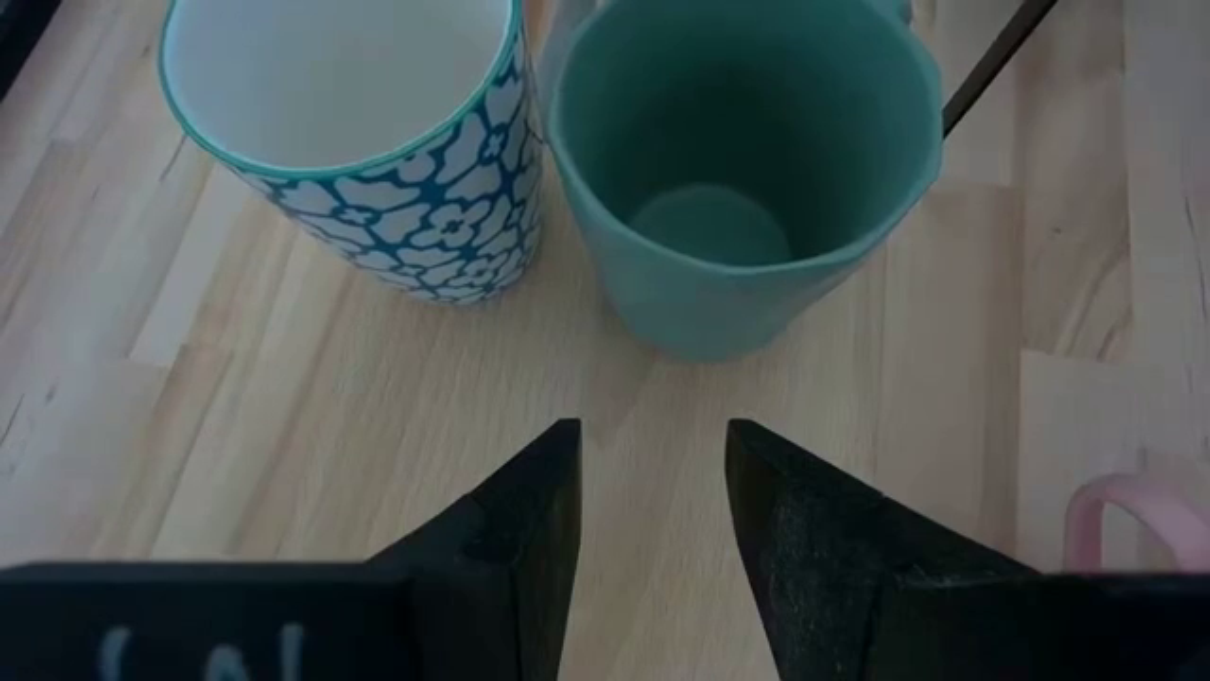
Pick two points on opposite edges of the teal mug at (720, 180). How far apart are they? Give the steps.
True size ≈ 8.1 cm
Edge pixels: (562, 180), (934, 180)
Apparent size = 934 - 562 = 372 px
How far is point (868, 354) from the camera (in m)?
0.27
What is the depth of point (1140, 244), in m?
0.28
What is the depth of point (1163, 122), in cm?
29.4
